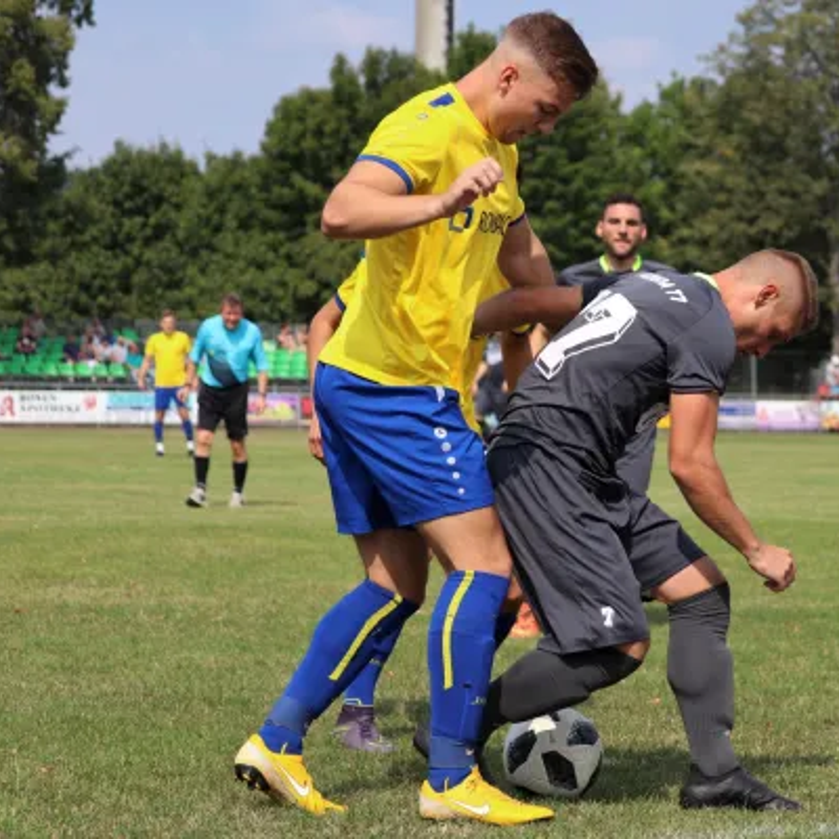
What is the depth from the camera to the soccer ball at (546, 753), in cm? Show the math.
Edge pixels: (502, 754), (603, 753)
Actual size across the view ≈ 31.6 cm
Apparent size = sqrt((603 - 502)^2 + (754 - 753)^2) = 101 px
Focal length ≈ 1750 px
Depth = focal length * actual size / apparent size = 1750 * 31.6 / 101 = 547.5 cm
